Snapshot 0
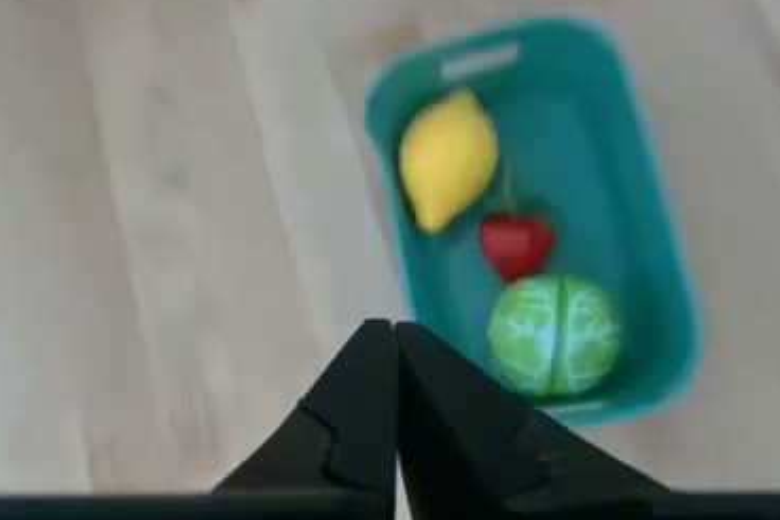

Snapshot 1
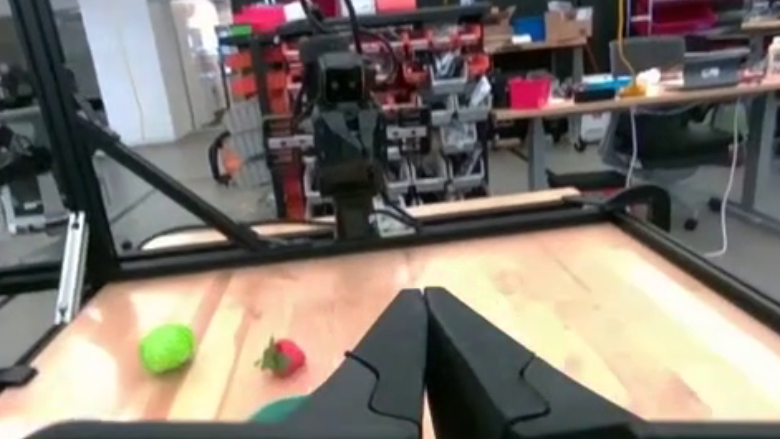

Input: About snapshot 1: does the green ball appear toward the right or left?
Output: left
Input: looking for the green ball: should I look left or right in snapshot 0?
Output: right
